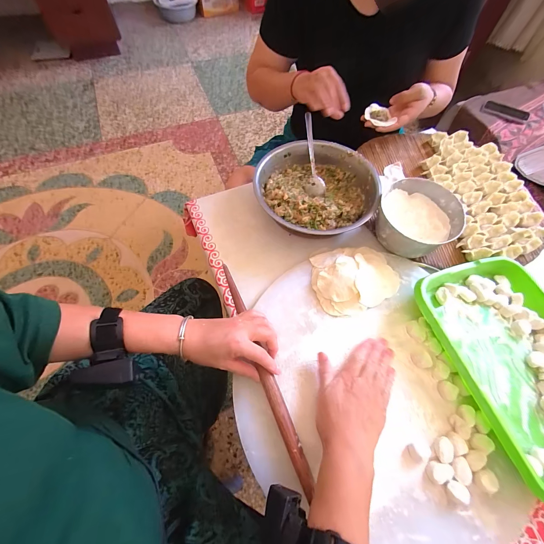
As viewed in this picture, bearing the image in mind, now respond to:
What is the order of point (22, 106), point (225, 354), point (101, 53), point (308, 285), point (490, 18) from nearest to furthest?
point (225, 354) < point (308, 285) < point (490, 18) < point (22, 106) < point (101, 53)

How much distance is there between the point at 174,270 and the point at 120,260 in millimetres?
243

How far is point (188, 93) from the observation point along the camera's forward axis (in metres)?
1.877

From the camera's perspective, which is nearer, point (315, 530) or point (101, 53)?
point (315, 530)

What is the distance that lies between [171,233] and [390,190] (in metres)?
1.059

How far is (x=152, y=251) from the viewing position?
49.14 inches

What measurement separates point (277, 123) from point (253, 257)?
158.9cm

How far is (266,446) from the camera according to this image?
36.2cm

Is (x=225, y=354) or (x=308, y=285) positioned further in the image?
(x=308, y=285)

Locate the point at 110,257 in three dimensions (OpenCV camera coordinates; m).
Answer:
(-0.731, -0.064, 1.213)

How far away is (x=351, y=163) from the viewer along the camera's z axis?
58.1 centimetres

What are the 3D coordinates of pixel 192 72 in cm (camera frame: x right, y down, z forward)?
(-60.3, -151.1, 203.3)

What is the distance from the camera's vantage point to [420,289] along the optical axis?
435mm

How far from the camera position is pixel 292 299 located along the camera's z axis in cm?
46.8

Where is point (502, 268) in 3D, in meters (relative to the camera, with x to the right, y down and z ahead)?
(0.432, -0.007, 0.504)

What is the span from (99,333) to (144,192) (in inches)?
51.51

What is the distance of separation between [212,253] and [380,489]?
44.6 centimetres

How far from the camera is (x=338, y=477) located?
0.284 meters

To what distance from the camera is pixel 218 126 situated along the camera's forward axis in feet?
5.681

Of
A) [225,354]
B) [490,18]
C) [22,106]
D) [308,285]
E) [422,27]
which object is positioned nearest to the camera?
[225,354]

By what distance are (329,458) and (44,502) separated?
0.854ft

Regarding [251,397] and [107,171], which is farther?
[107,171]

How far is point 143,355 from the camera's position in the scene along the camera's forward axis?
0.473m
